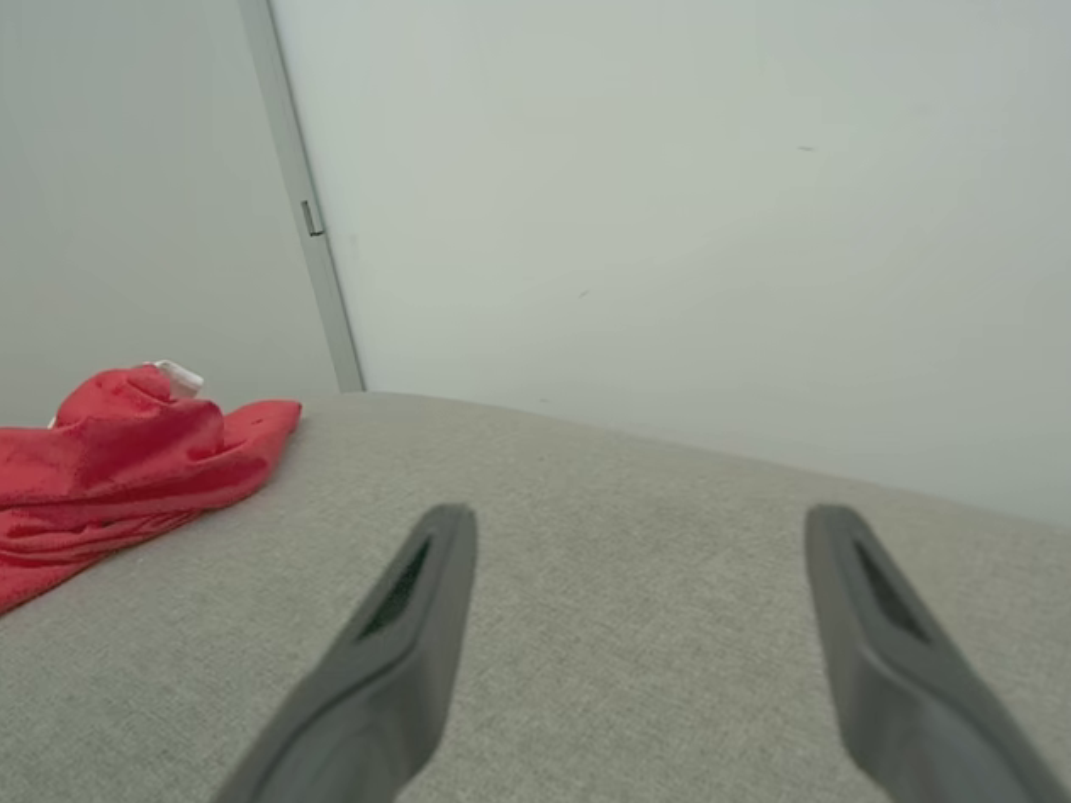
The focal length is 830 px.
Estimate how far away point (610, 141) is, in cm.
65.0
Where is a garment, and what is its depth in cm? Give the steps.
Position in the image: (72, 491)
Edges: (58, 416), (121, 549)
Size in the image = √((121 − 58)² + (549 − 416)²) = 147 px
True size ≈ 7.3 cm
Distance from the camera = focal length × true size ÷ size in the image = 830 × 7.3 ÷ 147 = 41.2 cm
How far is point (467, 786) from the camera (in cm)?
26.4
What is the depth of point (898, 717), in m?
0.08
